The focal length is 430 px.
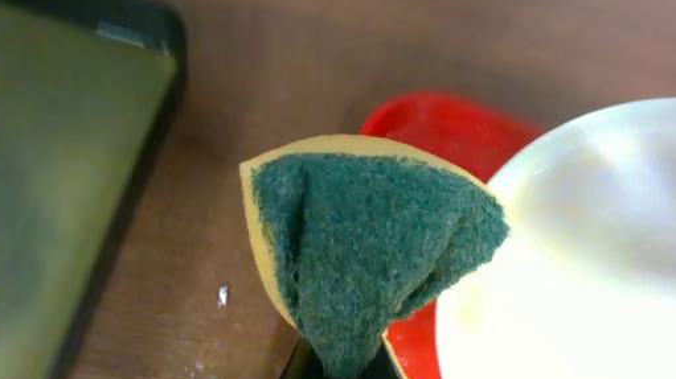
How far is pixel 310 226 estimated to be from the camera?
0.236 feet

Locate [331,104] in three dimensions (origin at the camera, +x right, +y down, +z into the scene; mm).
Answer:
(-4, -53, 269)

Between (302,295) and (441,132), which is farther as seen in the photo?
(441,132)

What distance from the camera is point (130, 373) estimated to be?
0.22 m

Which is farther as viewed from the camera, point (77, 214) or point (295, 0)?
point (295, 0)

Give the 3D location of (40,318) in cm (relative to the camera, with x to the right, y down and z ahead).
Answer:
(-14.7, 6.4, 21.3)

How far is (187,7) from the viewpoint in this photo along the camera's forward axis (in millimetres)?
273

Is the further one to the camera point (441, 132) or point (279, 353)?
point (441, 132)

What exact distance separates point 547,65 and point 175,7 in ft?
0.83

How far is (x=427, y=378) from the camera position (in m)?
0.23

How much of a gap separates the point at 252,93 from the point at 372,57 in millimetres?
82

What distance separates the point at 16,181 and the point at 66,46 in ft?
0.27

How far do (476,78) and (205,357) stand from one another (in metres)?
0.24

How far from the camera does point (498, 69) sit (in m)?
0.29

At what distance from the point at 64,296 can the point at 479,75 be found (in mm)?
279

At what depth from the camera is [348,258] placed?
0.07 meters

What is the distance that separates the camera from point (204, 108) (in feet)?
0.84

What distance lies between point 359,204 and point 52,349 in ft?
0.70

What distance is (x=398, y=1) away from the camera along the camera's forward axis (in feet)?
0.98

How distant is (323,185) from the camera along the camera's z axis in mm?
72

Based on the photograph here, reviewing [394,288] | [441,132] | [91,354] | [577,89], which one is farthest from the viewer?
[577,89]

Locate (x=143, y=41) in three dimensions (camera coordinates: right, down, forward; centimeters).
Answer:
(-11.6, -8.9, 25.8)

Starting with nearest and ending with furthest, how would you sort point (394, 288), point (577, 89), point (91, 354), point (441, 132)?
point (394, 288)
point (91, 354)
point (441, 132)
point (577, 89)
